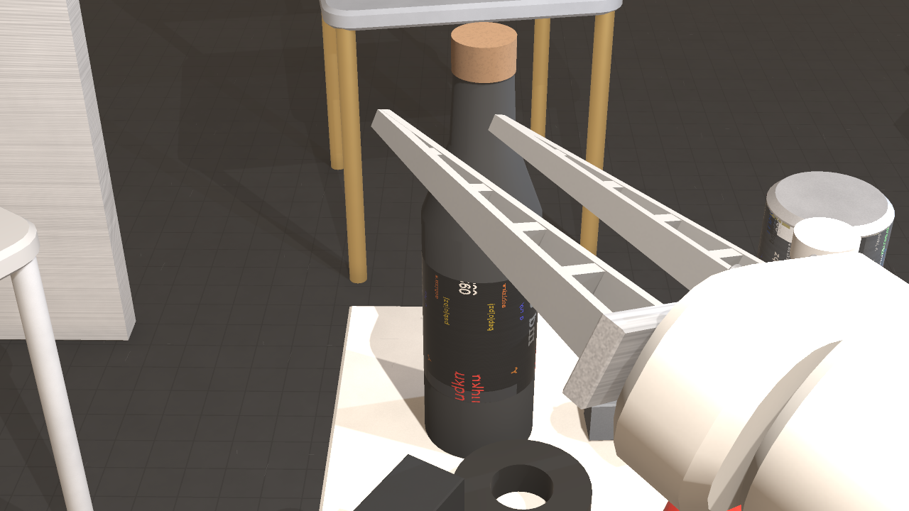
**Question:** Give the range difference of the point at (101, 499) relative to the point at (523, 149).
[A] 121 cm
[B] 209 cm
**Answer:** A

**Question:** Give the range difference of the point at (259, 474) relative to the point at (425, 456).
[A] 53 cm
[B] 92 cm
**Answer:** B

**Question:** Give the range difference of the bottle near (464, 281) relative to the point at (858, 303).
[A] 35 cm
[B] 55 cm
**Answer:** A

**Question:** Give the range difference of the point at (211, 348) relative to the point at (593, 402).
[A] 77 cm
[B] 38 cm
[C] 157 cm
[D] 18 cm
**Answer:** C

